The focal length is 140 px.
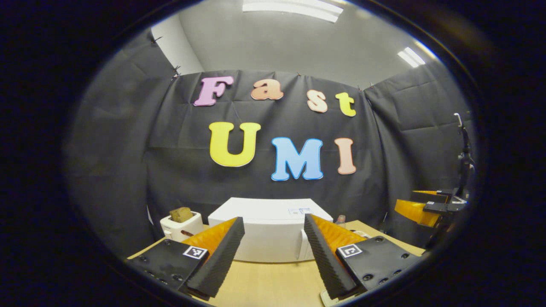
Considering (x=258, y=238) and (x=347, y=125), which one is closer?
(x=258, y=238)

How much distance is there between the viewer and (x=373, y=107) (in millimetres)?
1011

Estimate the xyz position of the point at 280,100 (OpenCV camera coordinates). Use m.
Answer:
(0.055, -0.489, 0.968)

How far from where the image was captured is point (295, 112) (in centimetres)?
95.8

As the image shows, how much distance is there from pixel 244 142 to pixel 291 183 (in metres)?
0.453

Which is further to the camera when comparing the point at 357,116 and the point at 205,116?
the point at 357,116

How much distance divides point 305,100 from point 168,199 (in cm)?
132.5

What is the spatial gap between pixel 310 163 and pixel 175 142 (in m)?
0.968

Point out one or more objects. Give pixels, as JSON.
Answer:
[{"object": "wooden table", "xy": [273, 281]}]

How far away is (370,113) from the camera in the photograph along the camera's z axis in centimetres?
102.6

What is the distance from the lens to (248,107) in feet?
3.077

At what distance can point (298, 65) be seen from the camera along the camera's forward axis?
1.818 meters

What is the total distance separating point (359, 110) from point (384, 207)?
1.051m

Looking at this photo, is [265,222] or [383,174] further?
[383,174]

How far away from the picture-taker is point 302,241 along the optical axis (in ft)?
1.272

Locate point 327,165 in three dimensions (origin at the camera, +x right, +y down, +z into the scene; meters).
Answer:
(0.394, 0.074, 0.944)

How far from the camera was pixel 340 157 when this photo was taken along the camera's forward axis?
960 millimetres

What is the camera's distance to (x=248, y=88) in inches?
38.21
